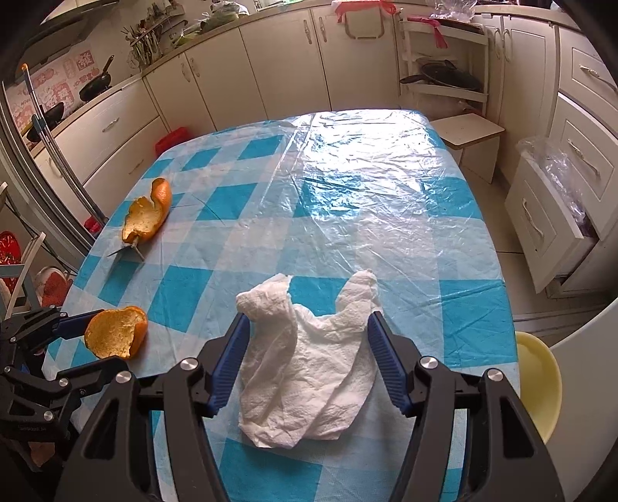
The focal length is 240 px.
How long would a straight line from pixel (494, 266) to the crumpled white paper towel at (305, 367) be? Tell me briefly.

Estimated: 140 mm.

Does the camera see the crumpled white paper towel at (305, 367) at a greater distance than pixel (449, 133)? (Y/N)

N

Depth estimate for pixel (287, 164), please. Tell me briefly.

About 254 mm from the camera.

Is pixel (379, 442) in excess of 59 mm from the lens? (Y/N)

Y

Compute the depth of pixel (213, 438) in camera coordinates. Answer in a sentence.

I'd say 102 mm.

